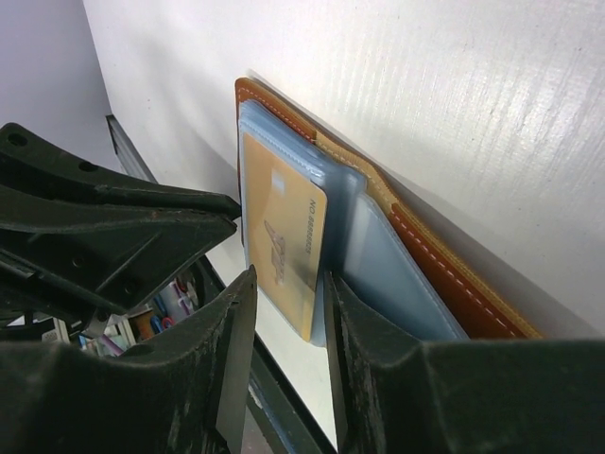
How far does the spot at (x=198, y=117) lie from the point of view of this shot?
Approximately 0.236 m.
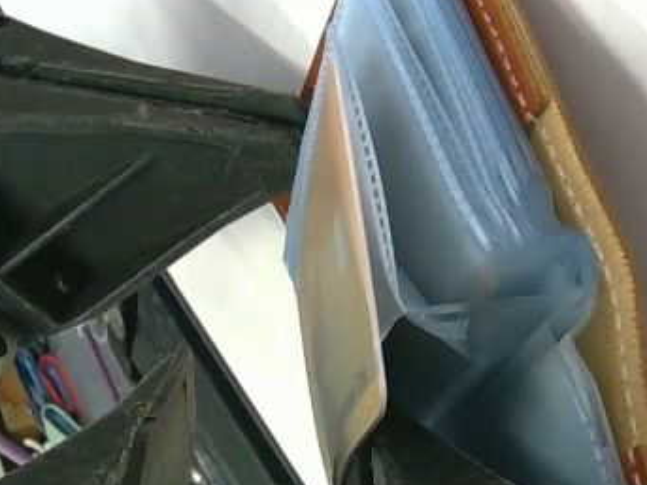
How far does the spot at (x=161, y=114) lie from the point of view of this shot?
Approximately 0.158 m.
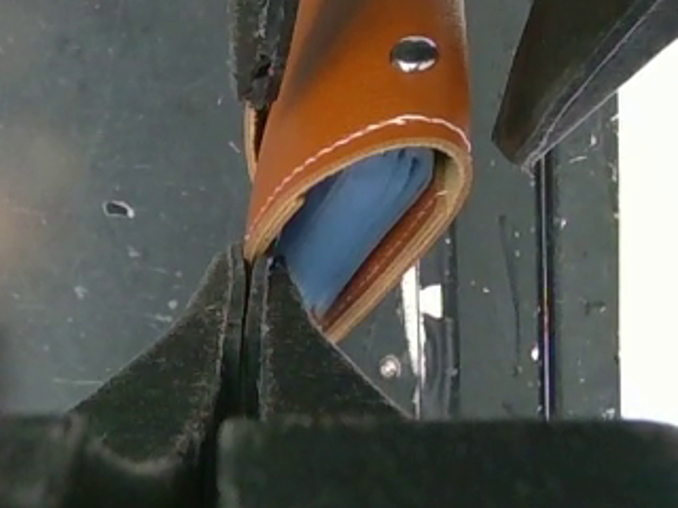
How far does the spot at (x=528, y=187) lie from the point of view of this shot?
Approximately 0.395 m.
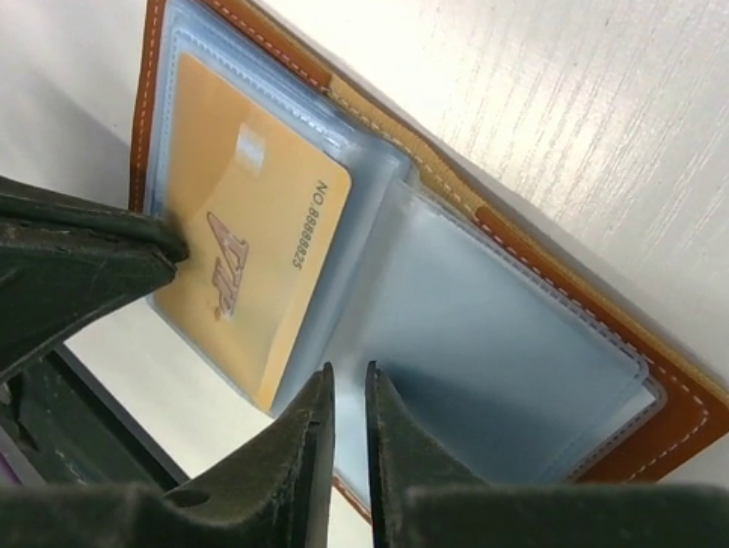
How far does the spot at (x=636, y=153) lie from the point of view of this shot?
Approximately 0.100 m.
